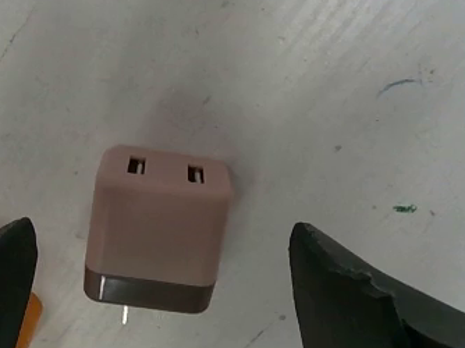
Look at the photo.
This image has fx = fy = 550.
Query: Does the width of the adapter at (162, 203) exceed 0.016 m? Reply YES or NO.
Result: YES.
